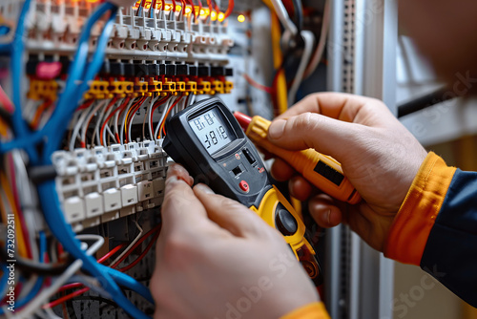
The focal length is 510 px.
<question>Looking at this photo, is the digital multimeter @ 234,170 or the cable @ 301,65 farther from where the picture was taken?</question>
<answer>the cable</answer>
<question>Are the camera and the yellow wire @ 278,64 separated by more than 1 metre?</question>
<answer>no</answer>
